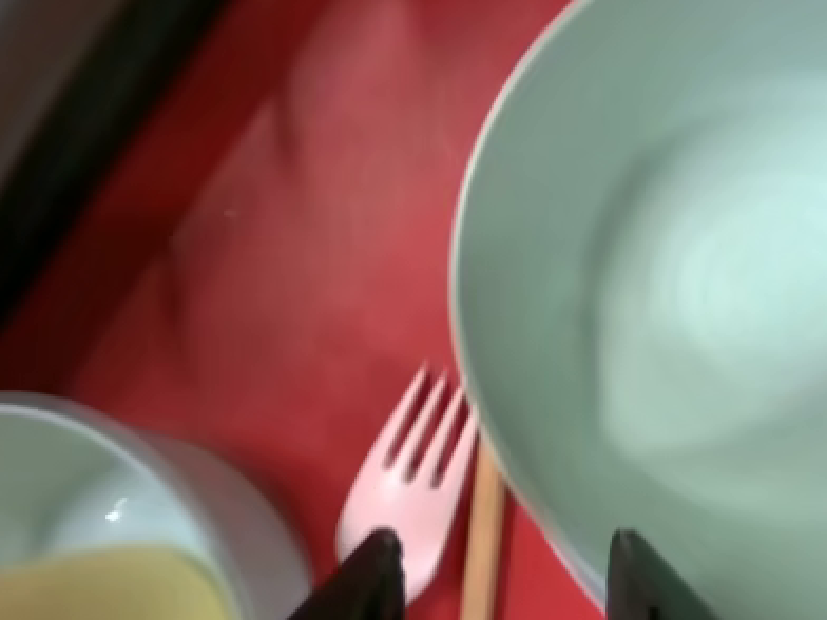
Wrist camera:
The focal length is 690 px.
1. Which way is the bowl @ column 7, row 481 from the fingertips, left or right, and how far? Give it in centimeters. A rough figure will do. Reply in plain English.
Roughly 12cm to the left.
2. Would the bowl @ column 7, row 481 remain out ahead of the end effector after it moves 4cm forward? Yes or no?
Yes.
